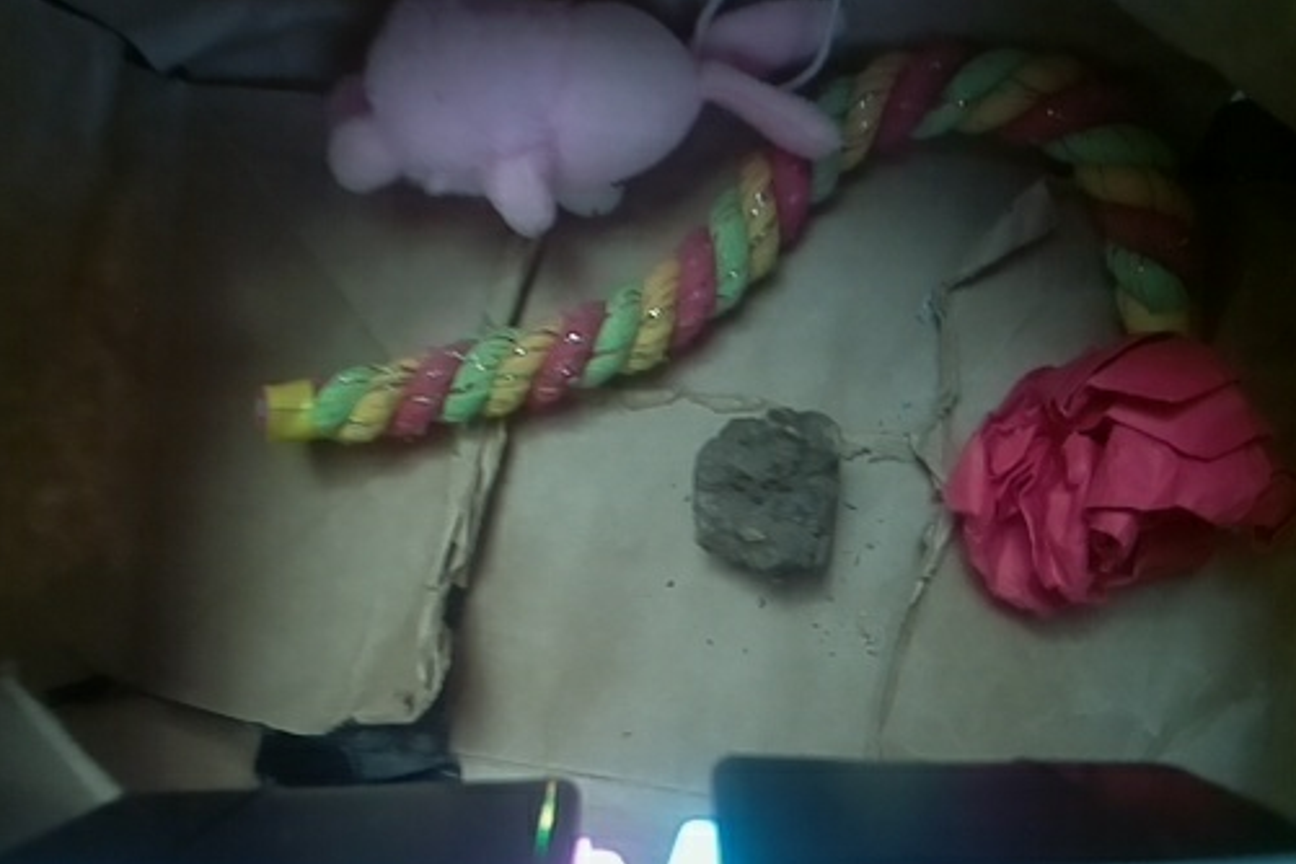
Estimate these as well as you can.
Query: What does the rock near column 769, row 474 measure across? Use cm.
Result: It's about 3.3 centimetres across.
